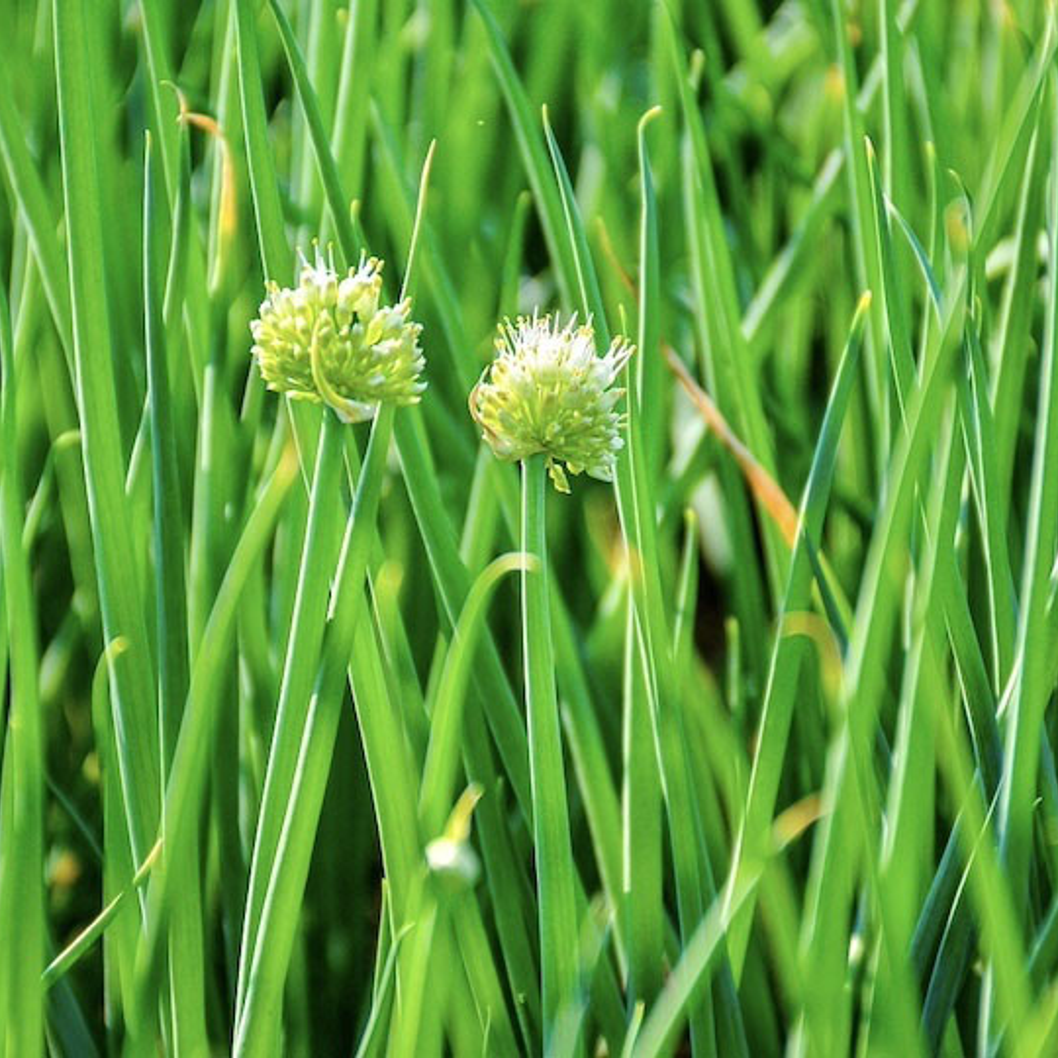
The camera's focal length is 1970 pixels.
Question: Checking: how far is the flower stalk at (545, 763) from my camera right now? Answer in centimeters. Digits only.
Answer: 43.2

